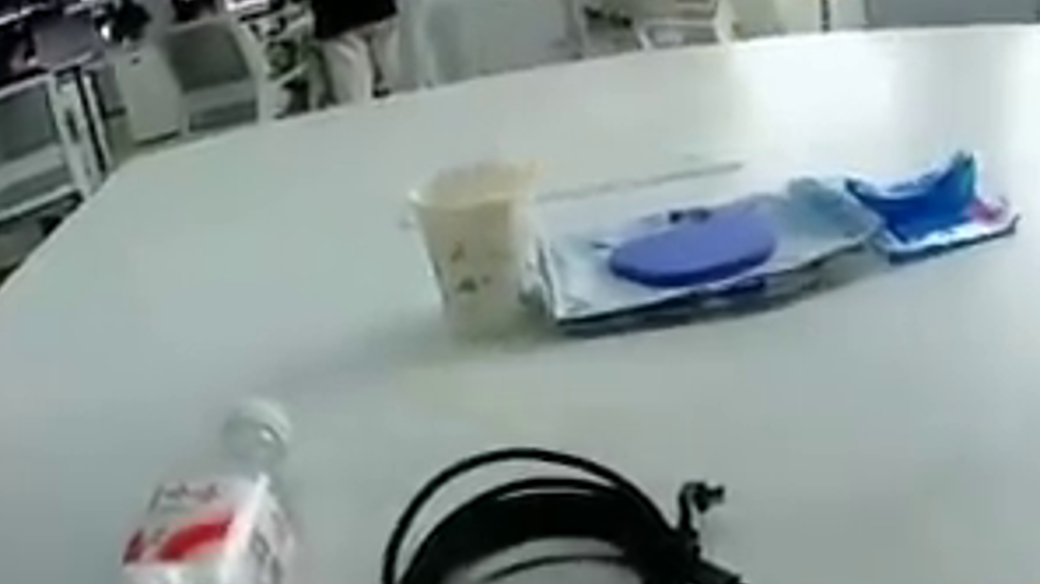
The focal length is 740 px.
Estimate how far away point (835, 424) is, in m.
0.309
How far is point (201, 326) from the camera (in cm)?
47.7
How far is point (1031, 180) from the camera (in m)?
0.531
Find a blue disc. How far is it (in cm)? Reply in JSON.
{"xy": [705, 246], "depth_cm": 45.3}
